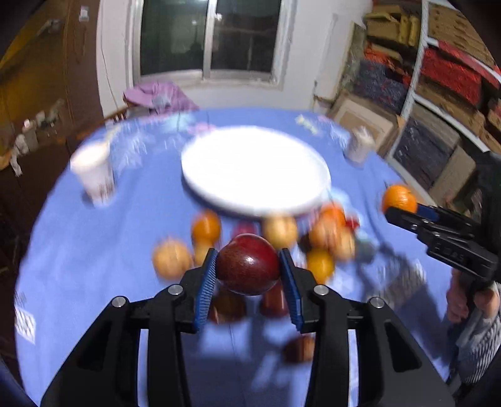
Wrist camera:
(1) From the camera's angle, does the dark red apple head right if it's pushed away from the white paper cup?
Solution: yes
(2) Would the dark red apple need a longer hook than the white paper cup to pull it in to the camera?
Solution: no
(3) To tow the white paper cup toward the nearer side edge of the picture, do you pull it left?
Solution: yes
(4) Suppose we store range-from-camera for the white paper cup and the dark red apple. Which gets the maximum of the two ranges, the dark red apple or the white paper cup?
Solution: the white paper cup
